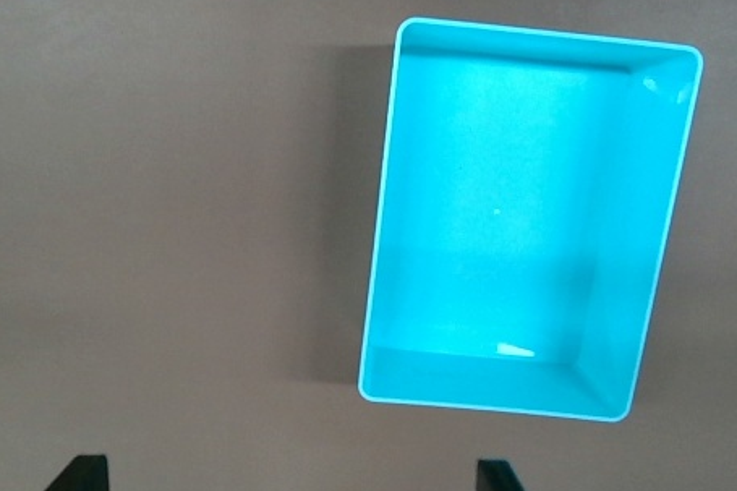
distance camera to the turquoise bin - 23.4 in
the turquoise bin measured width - 9.9 in
